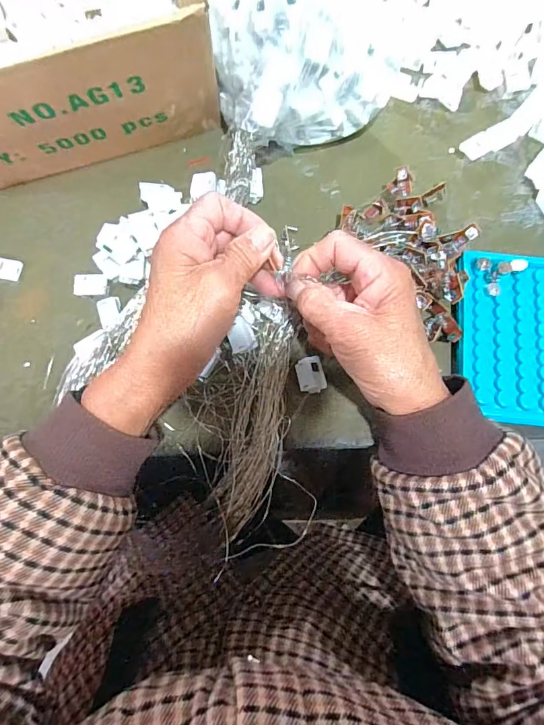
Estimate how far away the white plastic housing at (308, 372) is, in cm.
33.1
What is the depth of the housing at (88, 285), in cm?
36.3
